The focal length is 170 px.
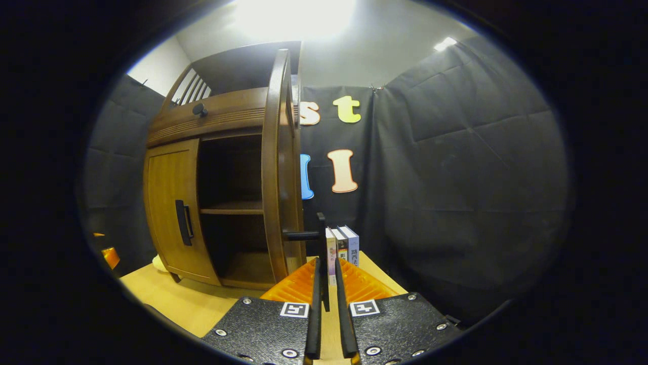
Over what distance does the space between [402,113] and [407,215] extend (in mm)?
705

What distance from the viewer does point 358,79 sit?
1.18m

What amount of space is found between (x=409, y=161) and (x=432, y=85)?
0.54 metres

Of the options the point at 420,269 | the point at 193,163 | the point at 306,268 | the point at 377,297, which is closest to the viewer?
the point at 377,297

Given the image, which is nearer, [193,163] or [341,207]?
[193,163]

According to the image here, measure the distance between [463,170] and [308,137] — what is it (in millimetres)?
1013

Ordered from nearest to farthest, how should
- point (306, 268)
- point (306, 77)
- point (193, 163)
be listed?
1. point (306, 268)
2. point (193, 163)
3. point (306, 77)

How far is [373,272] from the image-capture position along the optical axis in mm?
591

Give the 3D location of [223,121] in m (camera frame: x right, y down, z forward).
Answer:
(-0.263, -0.190, 0.327)

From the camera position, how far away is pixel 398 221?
0.85 m

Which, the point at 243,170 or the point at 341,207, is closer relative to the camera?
the point at 243,170

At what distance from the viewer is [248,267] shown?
1.676ft

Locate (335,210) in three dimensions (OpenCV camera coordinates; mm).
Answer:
(74, 190, 1133)

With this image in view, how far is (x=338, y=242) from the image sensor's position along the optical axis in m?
0.52

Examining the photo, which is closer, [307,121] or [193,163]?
[193,163]

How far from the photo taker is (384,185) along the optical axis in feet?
3.26

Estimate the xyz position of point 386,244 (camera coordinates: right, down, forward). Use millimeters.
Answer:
(391, 418, 927)

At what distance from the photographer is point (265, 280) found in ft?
1.41

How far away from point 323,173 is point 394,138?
55.5 cm

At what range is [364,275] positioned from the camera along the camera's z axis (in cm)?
9.6

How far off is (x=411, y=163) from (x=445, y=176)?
0.757 feet

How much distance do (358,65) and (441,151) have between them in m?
1.34

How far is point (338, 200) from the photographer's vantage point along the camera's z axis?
1136 mm
